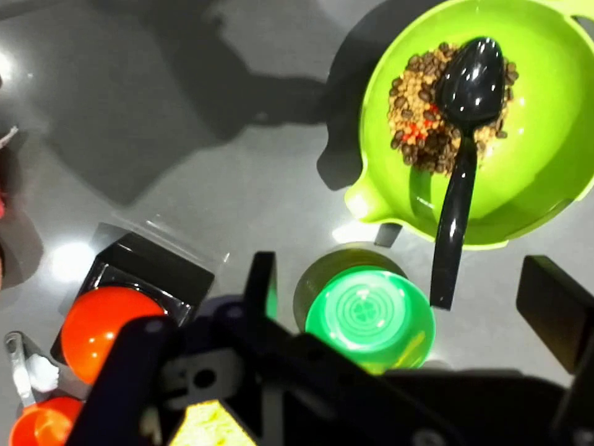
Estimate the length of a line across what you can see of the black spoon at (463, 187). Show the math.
Physical span ≈ 18.5 cm
Opposite edges: (458, 269), (473, 39)
Span in the image = √((473 − 458)² + (269 − 39)²) = 230 px
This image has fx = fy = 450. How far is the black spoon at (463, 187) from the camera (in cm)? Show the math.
Depth = focal length × physical span / span in the image = 450 × 18.5 / 230 = 36.2 cm
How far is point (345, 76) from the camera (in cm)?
40.9
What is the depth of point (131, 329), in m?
0.107
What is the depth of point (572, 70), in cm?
34.8
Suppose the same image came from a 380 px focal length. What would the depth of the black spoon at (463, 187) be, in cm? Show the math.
Depth = focal length × physical span / span in the image = 380 × 18.5 / 230 = 30.6 cm
